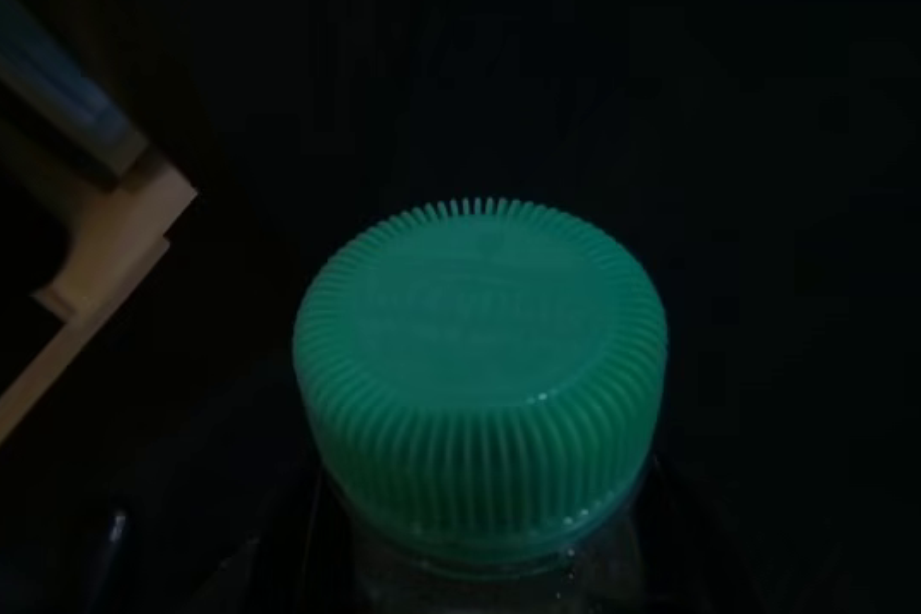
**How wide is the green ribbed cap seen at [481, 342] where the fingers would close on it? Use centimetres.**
3.6

